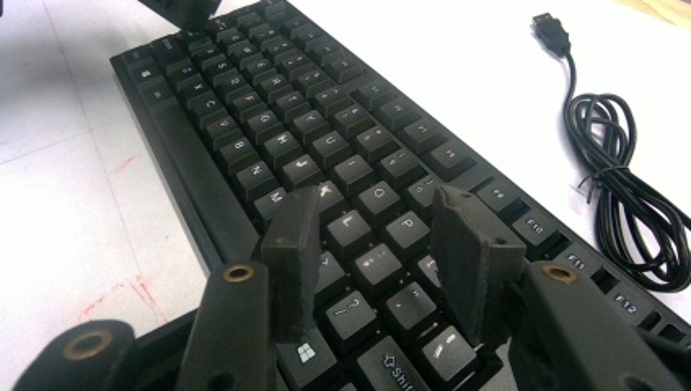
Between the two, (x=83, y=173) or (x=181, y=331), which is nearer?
(x=181, y=331)

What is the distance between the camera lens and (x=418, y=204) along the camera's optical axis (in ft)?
0.48

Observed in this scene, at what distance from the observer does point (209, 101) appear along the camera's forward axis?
0.19 m

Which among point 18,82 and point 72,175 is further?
point 18,82

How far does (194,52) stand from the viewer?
220mm

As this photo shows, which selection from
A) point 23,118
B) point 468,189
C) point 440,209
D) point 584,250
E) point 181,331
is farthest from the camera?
point 23,118

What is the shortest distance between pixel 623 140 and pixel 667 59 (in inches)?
4.42

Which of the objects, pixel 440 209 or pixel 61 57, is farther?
pixel 61 57

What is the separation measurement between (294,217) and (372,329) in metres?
0.06

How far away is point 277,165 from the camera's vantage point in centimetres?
16.5

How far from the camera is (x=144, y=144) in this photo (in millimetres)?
202

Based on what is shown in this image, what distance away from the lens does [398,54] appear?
0.24 m

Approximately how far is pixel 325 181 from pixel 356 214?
0.072 ft

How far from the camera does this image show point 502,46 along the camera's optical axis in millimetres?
250

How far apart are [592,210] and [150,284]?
207 mm

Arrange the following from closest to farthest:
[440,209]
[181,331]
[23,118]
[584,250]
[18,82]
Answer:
1. [181,331]
2. [440,209]
3. [584,250]
4. [23,118]
5. [18,82]

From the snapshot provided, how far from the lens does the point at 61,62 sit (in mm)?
249

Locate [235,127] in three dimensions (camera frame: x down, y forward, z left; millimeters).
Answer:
(-34, 179, 55)

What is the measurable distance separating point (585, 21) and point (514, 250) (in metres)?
0.29

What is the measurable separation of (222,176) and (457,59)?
175mm

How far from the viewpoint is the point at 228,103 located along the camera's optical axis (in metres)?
0.19

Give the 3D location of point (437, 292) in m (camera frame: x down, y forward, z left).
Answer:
(0.035, 0.127, -0.033)

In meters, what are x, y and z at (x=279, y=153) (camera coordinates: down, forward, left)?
(-0.019, 0.167, 0.031)
